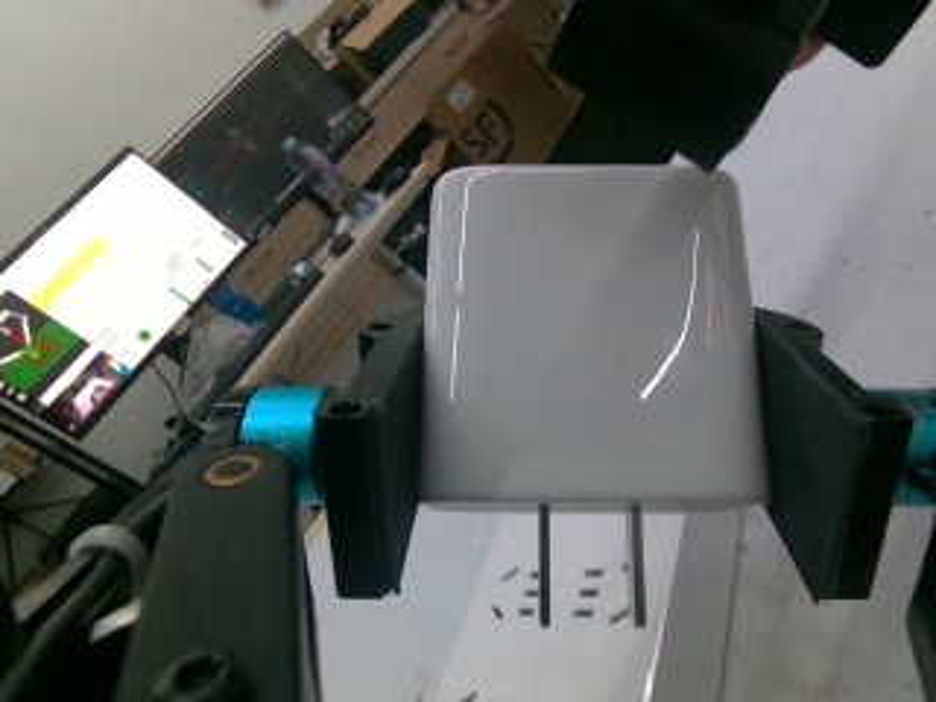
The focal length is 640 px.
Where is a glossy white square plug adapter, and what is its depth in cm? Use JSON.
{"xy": [592, 378], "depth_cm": 7.3}
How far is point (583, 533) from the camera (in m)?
0.211
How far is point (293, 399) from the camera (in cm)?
7.1
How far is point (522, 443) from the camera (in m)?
0.071
